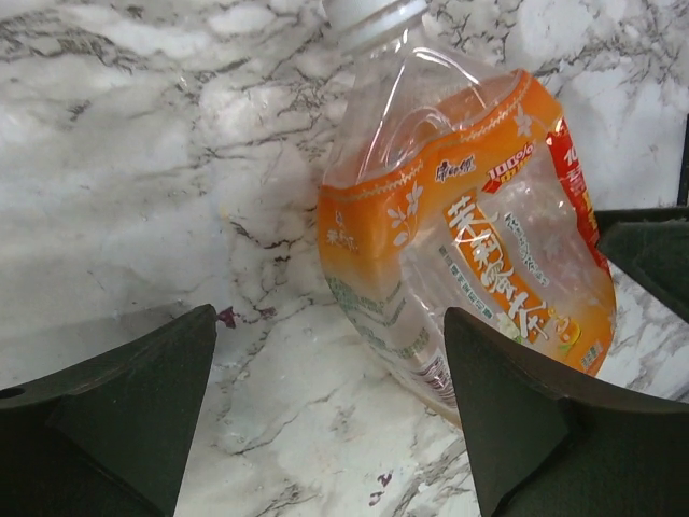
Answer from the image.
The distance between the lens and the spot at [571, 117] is 26.0 centimeters.
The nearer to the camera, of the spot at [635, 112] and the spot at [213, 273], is the spot at [213, 273].
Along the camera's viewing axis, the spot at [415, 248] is 14.9 centimeters out.
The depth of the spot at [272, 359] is 18.1 centimeters.
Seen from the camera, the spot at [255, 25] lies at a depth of 15.1 centimeters.
